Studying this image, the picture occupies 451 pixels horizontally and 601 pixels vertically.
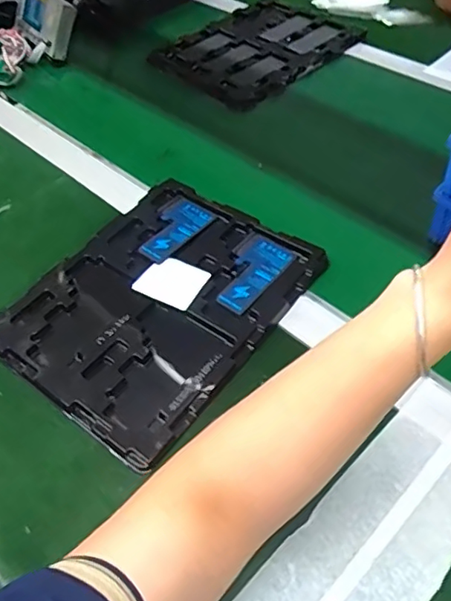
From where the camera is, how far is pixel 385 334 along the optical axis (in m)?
0.321

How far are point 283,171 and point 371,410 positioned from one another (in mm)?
494

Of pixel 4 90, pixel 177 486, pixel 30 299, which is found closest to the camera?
pixel 177 486

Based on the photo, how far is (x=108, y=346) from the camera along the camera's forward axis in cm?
50.0

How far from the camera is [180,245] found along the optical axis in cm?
58.0

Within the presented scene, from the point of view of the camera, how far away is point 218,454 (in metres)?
0.346

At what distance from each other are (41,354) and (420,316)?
1.095ft

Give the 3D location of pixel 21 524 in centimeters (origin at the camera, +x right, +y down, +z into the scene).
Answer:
(-14.9, 16.3, 41.5)

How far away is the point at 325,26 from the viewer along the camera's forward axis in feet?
2.898

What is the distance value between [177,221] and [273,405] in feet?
1.004

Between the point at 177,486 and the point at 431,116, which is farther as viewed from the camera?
the point at 431,116

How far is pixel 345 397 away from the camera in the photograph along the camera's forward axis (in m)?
0.329

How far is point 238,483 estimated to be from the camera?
33.3 centimetres

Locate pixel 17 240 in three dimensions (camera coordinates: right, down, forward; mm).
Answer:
(-239, -69, 630)

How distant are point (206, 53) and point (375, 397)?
2.253 feet

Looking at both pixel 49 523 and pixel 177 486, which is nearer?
pixel 177 486

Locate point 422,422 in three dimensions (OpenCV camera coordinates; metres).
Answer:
(0.155, 0.095, 0.457)

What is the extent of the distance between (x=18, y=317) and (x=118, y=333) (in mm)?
103

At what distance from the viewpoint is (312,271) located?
554mm

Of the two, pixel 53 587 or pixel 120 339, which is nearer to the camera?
pixel 53 587

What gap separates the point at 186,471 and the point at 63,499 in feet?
0.434

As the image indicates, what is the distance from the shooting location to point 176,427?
1.500ft

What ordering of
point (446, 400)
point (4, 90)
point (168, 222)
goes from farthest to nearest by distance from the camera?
1. point (4, 90)
2. point (168, 222)
3. point (446, 400)
